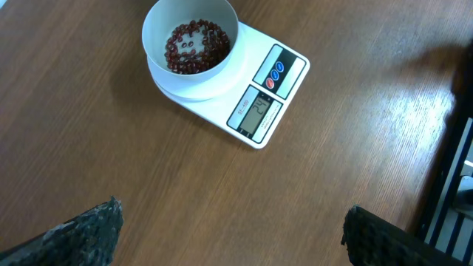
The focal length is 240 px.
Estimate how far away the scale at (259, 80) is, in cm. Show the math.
Physical span ≈ 15.4 cm
Edges: (198, 115), (250, 27)
Span in pixels = √((250 − 198)² + (115 − 27)²) = 102 px
Distance = focal length × physical span ÷ span in pixels = 240 × 15.4 ÷ 102 = 36.2 cm
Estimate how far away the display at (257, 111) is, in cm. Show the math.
Physical span ≈ 5.1 cm
Edges: (246, 130), (264, 99)
Span in pixels = √((264 − 246)² + (130 − 99)²) = 36 px
Distance = focal length × physical span ÷ span in pixels = 240 × 5.1 ÷ 36 = 34.0 cm
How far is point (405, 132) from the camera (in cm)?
34.0
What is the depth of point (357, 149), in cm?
33.8
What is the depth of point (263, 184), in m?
0.336
